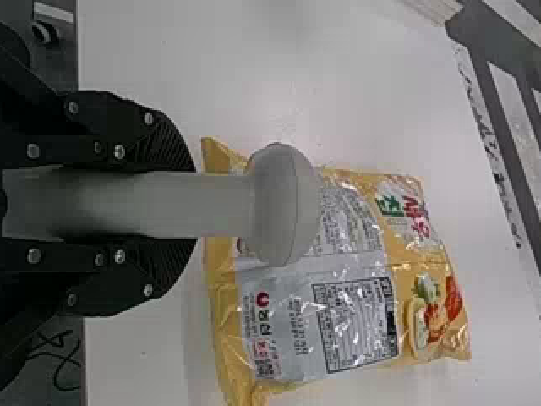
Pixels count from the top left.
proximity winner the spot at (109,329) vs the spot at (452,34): spot at (109,329)
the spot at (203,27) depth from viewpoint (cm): 33.5
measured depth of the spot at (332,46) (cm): 43.9
